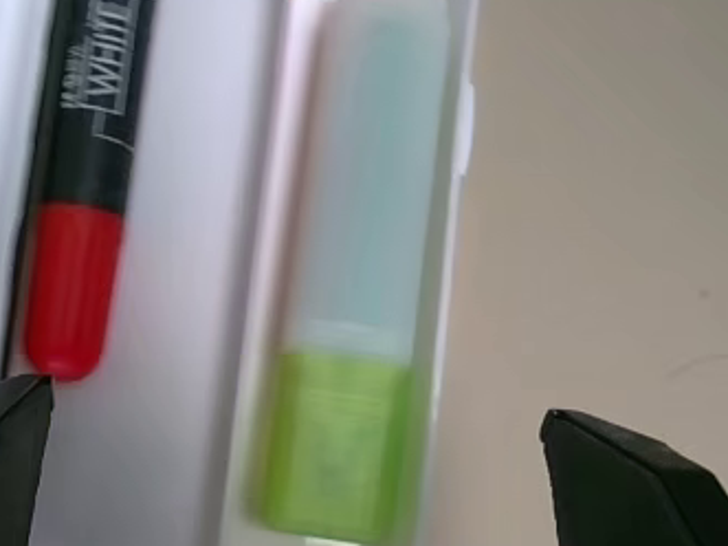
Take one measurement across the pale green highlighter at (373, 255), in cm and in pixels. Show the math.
Actual span ~ 2.6 cm
Edge pixels: (297, 245), (424, 262)
Apparent span = sqrt((424 - 297)**2 + (262 - 245)**2) = 128 px
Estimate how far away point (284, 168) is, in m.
0.181
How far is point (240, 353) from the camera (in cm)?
17.5
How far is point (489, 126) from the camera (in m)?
0.183
